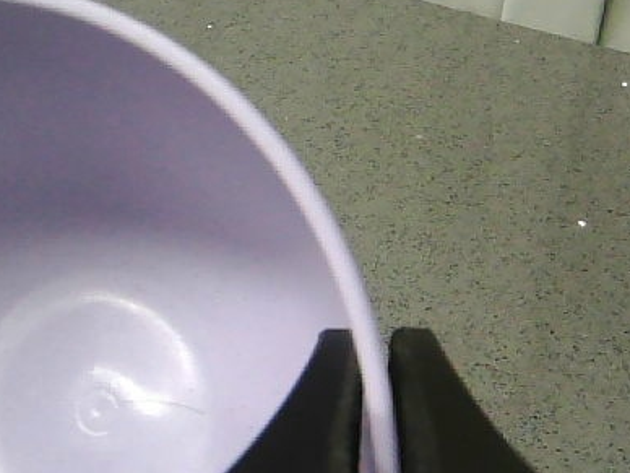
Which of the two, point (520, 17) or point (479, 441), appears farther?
point (520, 17)

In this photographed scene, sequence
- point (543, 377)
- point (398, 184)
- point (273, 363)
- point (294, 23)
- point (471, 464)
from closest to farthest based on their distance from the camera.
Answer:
point (471, 464) → point (273, 363) → point (543, 377) → point (398, 184) → point (294, 23)

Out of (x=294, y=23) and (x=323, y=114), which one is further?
(x=294, y=23)

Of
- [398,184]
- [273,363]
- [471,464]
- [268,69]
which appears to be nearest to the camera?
[471,464]

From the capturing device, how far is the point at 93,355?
16.7 centimetres

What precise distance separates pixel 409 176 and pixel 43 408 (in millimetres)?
462

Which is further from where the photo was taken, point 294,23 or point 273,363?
point 294,23

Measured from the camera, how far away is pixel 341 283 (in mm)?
108

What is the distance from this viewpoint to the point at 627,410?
0.457 meters

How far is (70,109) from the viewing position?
139 millimetres

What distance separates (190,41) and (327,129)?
18.3cm

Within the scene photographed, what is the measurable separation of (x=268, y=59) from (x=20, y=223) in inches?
22.98

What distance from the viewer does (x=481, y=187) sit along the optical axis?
23.35 inches

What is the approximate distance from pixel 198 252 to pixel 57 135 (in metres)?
0.033

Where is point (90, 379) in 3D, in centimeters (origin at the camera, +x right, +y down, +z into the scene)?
(-4.4, 2.8, 16.7)

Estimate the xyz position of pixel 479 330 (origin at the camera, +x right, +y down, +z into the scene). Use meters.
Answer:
(0.103, 0.059, 0.501)

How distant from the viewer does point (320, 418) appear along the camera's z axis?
90mm

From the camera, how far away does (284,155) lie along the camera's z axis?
11.5cm

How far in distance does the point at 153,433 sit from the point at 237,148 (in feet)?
0.209

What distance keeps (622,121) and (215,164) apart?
1.892 ft

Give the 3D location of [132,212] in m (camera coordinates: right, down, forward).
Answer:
(-0.035, -0.005, 0.157)

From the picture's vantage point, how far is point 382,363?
0.102 meters

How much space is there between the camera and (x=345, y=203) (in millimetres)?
586
